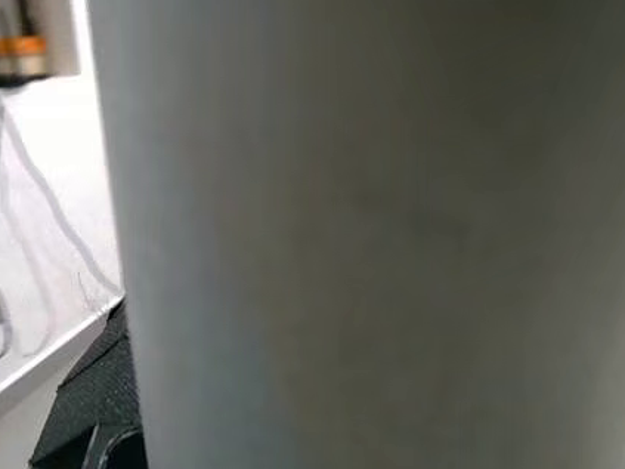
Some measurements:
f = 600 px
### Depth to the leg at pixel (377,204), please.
45 millimetres.

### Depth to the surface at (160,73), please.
46 millimetres.

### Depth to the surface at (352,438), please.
55 millimetres.

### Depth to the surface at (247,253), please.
49 millimetres.

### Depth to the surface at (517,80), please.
41 millimetres.

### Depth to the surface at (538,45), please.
41 millimetres.

